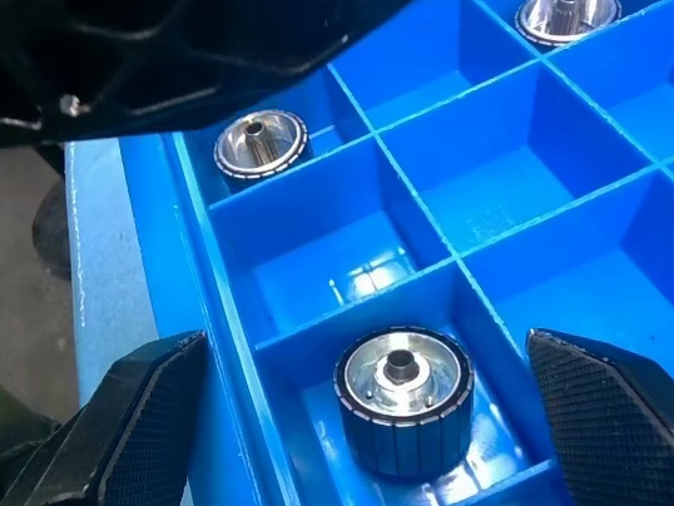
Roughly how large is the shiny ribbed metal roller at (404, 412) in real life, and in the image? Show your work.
Actual size ≈ 3.4 cm
Endpoints: (404, 327), (404, 476)
Apparent size = 476 - 327 = 149 px
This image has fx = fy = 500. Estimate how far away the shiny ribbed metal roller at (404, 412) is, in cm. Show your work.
Distance from the camera = focal length * actual size / apparent size = 500 * 3.4 / 149 = 11.4 cm
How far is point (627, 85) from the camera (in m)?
0.163
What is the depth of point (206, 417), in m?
0.095
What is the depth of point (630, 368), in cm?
7.4
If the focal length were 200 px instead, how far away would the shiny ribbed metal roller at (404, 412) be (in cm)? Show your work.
Distance from the camera = focal length * actual size / apparent size = 200 * 3.4 / 149 = 4.6 cm
